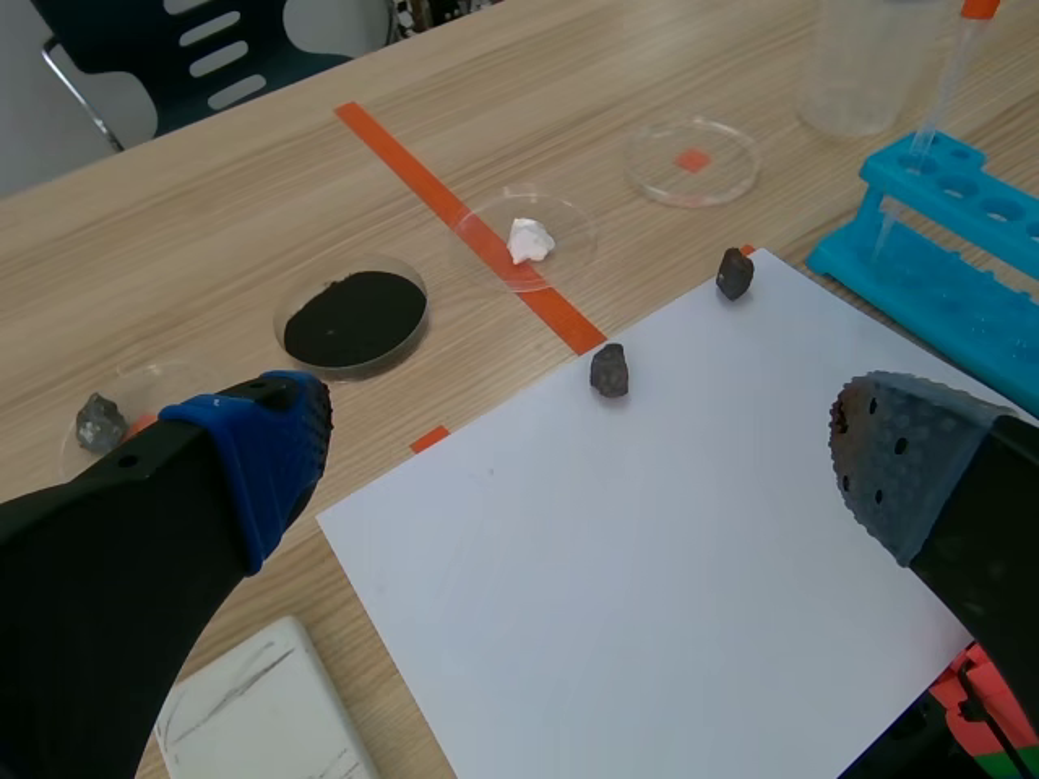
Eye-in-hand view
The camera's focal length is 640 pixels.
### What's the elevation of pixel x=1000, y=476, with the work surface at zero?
about 196 mm

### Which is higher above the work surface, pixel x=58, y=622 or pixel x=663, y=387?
pixel x=58, y=622

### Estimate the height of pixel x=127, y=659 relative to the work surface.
about 195 mm

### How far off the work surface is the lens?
about 266 mm

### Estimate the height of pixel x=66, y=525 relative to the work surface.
about 212 mm

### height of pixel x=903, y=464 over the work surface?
about 183 mm

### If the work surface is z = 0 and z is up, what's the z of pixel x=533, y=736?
about 0 mm

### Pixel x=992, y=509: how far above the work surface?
about 192 mm

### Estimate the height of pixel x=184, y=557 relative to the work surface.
about 192 mm

